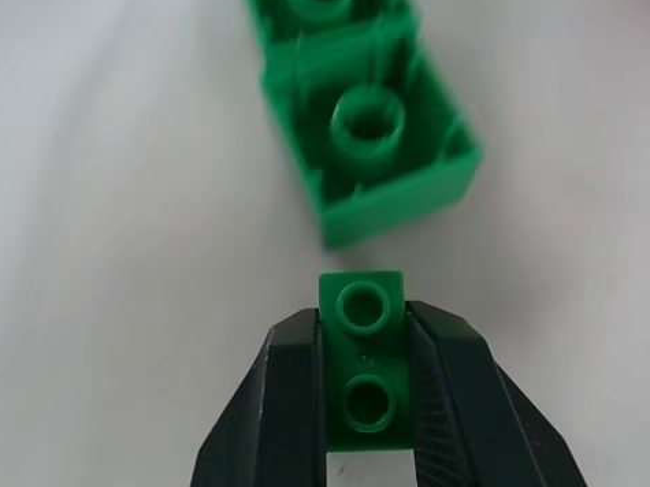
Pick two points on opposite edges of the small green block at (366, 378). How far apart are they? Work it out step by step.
Actual size ~ 3.1 cm
Edge pixels: (360, 272), (371, 449)
Size in pixels = sqrt((371 - 360)**2 + (449 - 272)**2) = 177 px
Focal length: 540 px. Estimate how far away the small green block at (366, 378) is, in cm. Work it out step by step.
Depth = focal length * actual size / size in pixels = 540 * 3.1 / 177 = 9.5 cm
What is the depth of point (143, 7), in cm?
14.2
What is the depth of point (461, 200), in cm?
12.1
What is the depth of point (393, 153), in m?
0.106
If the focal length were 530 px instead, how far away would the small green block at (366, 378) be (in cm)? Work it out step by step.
Depth = focal length * actual size / size in pixels = 530 * 3.1 / 177 = 9.3 cm
